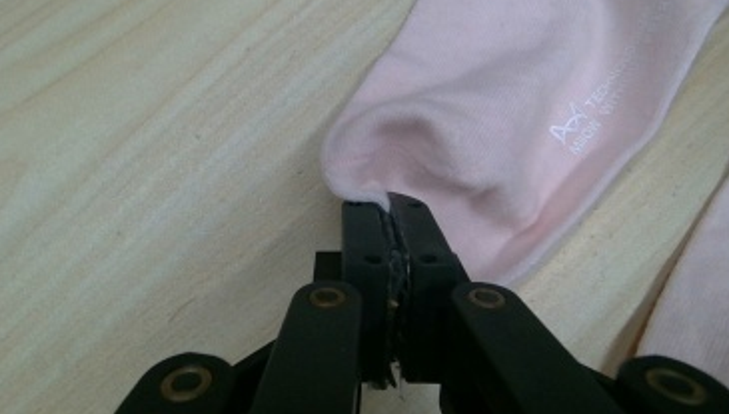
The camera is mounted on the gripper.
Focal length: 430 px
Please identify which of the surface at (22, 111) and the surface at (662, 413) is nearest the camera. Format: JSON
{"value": "surface at (662, 413)"}
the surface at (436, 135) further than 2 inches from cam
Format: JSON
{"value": true}
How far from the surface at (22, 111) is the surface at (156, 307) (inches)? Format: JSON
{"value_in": 2.7}
